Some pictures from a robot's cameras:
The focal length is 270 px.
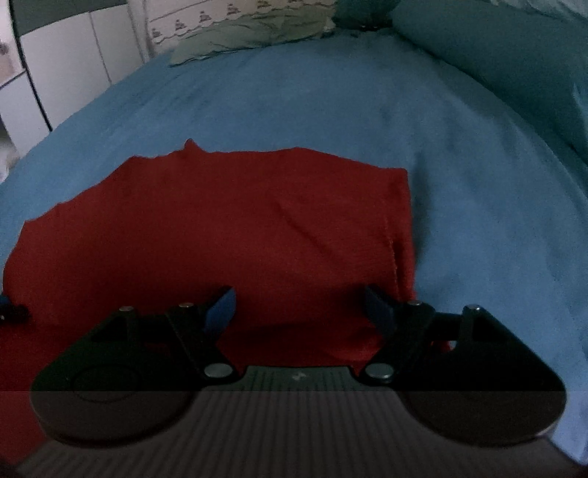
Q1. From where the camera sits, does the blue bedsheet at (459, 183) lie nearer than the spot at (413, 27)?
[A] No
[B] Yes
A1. [B] Yes

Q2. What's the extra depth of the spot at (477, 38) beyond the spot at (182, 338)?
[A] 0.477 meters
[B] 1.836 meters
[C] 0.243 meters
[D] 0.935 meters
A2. [C] 0.243 meters

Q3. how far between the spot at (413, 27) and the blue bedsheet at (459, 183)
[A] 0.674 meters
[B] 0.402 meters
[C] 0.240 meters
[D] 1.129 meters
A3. [A] 0.674 meters

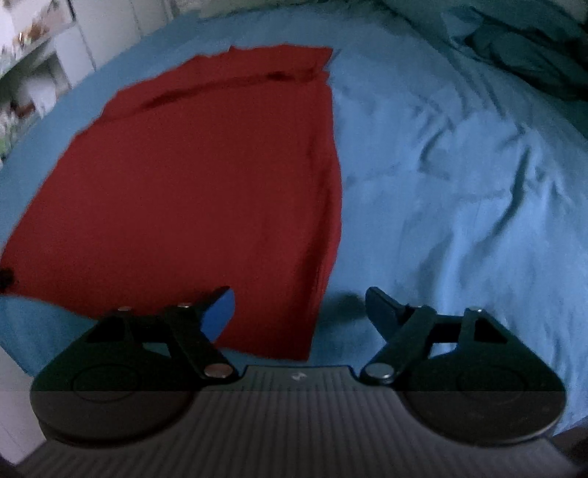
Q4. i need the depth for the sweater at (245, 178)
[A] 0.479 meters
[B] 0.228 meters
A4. [B] 0.228 meters

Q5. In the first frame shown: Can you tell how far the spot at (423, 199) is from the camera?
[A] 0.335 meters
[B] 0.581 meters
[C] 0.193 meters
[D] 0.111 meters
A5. [C] 0.193 meters

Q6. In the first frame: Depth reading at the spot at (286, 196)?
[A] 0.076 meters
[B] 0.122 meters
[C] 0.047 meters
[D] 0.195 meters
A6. [D] 0.195 meters

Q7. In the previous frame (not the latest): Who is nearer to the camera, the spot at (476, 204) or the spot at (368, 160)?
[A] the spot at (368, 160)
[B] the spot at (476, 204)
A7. [B] the spot at (476, 204)

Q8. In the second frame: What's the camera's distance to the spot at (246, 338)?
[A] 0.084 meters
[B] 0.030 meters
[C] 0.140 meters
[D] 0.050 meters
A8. [C] 0.140 meters

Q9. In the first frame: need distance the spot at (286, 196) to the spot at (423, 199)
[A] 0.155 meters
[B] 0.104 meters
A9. [B] 0.104 meters

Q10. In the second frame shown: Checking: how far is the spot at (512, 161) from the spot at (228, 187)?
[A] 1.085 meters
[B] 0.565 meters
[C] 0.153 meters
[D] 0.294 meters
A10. [D] 0.294 meters

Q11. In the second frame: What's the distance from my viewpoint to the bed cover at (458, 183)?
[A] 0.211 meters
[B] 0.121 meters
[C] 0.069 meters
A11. [A] 0.211 meters

